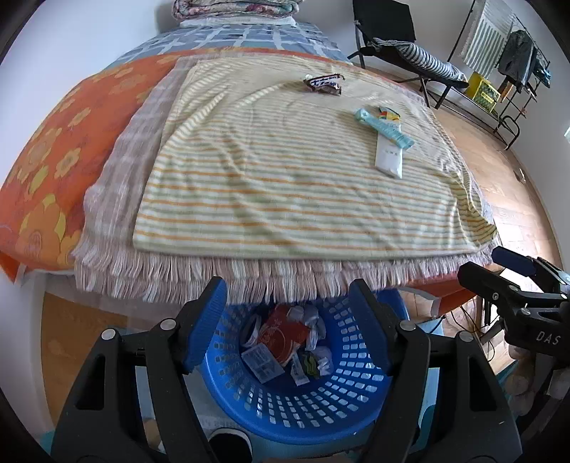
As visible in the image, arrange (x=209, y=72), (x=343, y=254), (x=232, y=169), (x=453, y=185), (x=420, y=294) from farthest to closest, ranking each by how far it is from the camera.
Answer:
(x=420, y=294) > (x=209, y=72) > (x=453, y=185) > (x=232, y=169) > (x=343, y=254)

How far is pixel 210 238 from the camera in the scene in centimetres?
18.6

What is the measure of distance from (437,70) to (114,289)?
1.36 m

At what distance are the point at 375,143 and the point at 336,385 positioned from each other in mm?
399

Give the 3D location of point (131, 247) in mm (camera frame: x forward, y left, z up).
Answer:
(170, 146, -22)

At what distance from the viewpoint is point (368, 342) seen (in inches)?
3.17

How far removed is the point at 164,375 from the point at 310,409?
1.005ft

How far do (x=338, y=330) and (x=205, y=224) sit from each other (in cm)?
34.4

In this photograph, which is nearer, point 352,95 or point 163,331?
point 163,331

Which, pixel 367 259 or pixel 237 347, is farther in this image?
pixel 237 347

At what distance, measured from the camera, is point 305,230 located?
20.4 centimetres

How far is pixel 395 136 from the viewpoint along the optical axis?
28.2 cm

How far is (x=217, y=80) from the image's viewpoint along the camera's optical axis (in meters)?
0.32

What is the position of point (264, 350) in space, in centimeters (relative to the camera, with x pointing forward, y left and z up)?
(37.5, 4.1, -24.3)

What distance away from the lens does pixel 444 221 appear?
248 mm

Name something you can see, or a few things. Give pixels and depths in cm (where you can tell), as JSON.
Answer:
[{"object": "brown candy wrapper", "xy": [323, 84], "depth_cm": 32.6}, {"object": "orange flowered cover", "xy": [53, 152]}, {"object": "white packet", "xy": [389, 156], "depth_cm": 26.7}, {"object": "striped towel", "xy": [285, 185], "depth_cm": 22.5}, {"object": "teal wrapper", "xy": [385, 128], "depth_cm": 28.9}, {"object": "fringed blanket", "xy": [177, 278], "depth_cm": 16.8}]

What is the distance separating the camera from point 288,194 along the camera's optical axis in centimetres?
22.1

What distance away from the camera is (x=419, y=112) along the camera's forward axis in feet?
1.38
